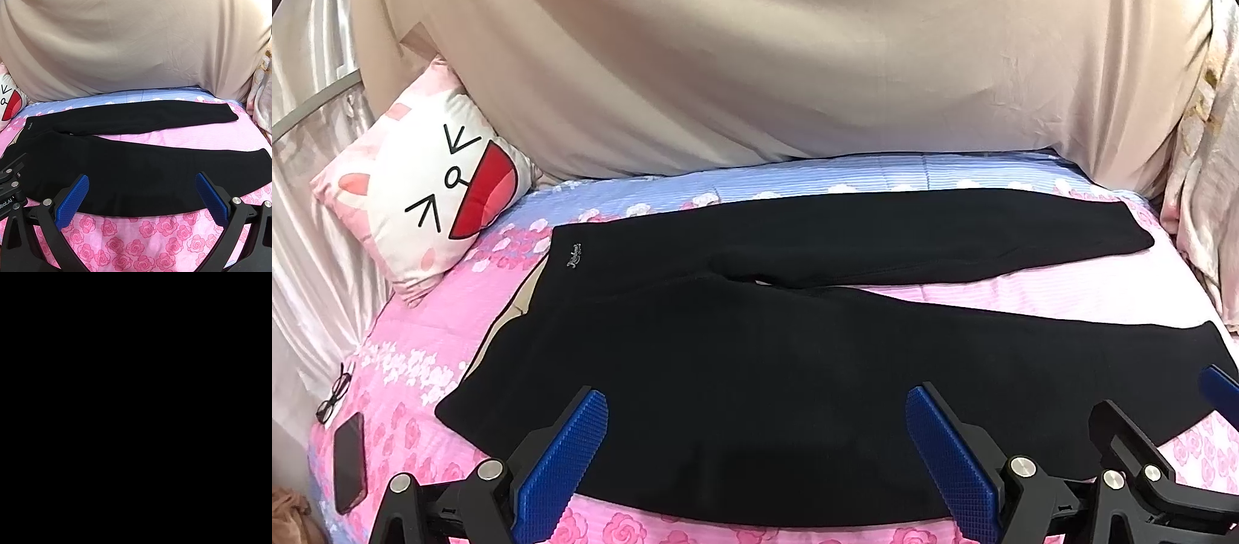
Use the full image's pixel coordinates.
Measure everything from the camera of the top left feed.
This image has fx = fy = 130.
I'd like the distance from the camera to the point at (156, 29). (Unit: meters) Approximately 0.308 m.
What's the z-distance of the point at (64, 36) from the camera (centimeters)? 30.3 cm or so.
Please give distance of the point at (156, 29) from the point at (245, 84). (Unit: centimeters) Straight line: 46.3 cm.
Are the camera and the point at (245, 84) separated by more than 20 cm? yes
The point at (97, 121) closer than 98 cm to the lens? yes
